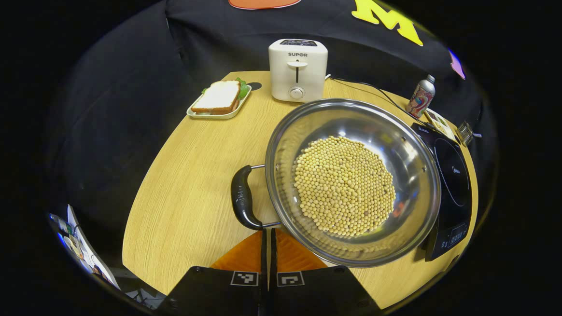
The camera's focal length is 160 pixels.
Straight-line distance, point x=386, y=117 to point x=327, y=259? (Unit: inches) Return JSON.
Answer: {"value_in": 10.1}
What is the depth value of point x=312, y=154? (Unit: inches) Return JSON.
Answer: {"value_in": 9.3}
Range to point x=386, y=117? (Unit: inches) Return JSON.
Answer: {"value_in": 8.5}
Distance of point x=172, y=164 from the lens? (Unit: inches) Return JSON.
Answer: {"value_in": 9.0}
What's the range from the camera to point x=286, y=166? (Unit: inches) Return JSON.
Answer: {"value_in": 8.0}
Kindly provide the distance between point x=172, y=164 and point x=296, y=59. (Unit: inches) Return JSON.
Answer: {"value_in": 12.3}
